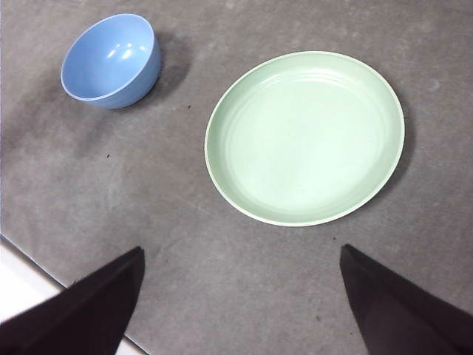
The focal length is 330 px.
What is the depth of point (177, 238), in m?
0.36
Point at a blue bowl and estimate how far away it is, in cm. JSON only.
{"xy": [111, 61], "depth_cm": 48.3}
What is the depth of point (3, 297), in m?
0.39
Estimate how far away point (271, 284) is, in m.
0.31
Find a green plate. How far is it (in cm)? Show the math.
Position in the image: (304, 137)
Edge pixels: (205, 139), (404, 139)
Size in pixels = 404 - 205 = 199 px
Physical size ~ 19.8 cm
Depth = focal length * physical size / size in pixels = 330 * 19.8 / 199 = 32.8 cm
